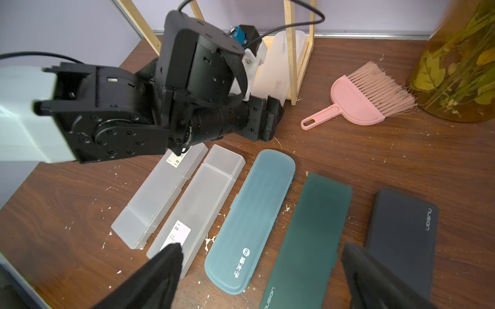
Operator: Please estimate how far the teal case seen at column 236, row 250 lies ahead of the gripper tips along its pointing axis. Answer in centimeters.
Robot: The teal case seen at column 236, row 250: 11.7 cm.
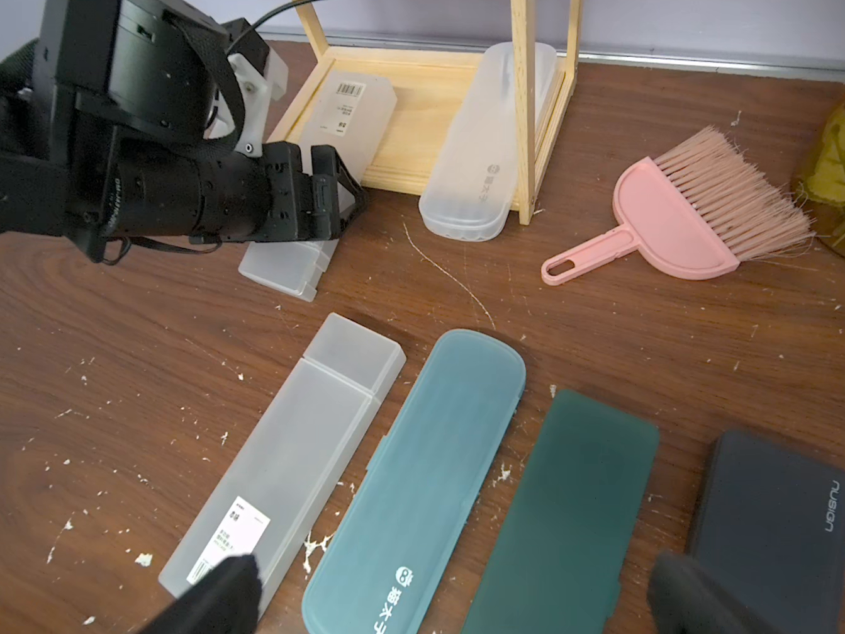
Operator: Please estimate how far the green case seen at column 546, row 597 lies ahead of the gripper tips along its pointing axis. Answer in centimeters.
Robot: The green case seen at column 546, row 597: 9.7 cm.
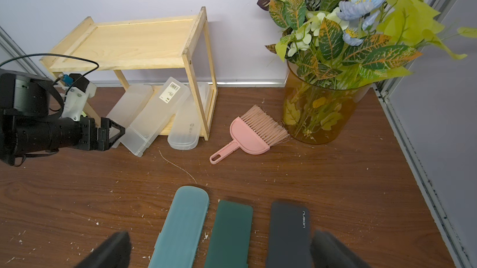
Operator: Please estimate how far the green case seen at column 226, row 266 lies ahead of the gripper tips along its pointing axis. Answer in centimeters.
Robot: The green case seen at column 226, row 266: 14.0 cm.
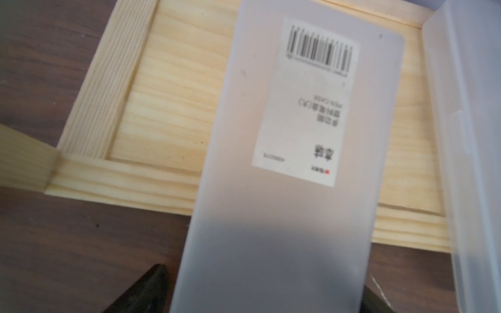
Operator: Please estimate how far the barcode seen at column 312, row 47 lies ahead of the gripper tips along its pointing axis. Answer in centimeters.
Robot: The barcode seen at column 312, row 47: 2.5 cm.
